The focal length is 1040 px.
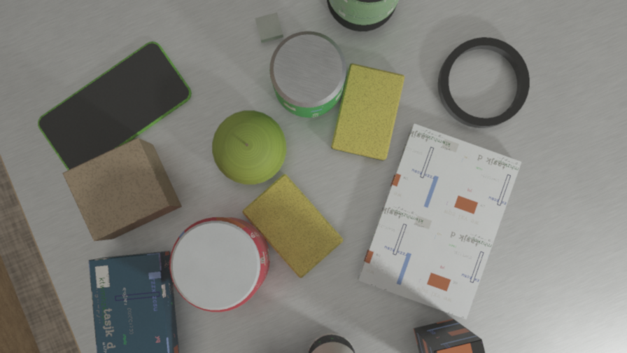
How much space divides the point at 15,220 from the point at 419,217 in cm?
95.7

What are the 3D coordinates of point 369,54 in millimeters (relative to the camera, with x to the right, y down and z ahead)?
(59, -130, 1113)

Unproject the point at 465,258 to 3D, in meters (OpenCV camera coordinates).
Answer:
(0.157, 0.085, 1.075)

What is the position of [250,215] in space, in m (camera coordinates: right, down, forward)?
(-0.064, 0.040, 1.076)

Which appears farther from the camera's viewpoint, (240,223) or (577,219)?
(577,219)

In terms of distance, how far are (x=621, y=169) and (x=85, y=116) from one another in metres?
0.570

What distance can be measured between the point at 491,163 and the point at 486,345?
0.633 feet

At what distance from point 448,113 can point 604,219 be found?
7.84 inches

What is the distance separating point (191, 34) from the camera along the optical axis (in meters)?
1.114

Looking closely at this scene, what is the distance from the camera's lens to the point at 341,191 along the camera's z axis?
110.8cm

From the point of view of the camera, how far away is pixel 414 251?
1.075 m

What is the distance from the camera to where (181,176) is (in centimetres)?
110.8

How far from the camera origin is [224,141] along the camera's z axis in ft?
3.430

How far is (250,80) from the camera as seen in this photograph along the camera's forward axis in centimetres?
111.2

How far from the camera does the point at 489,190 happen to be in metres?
1.077

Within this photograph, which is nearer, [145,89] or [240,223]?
[240,223]

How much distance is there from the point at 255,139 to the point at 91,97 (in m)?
0.194

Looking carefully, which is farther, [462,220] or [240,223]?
[462,220]

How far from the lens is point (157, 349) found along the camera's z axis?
1027 mm

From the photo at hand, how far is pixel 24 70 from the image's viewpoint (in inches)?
43.82

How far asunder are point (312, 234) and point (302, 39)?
204 millimetres
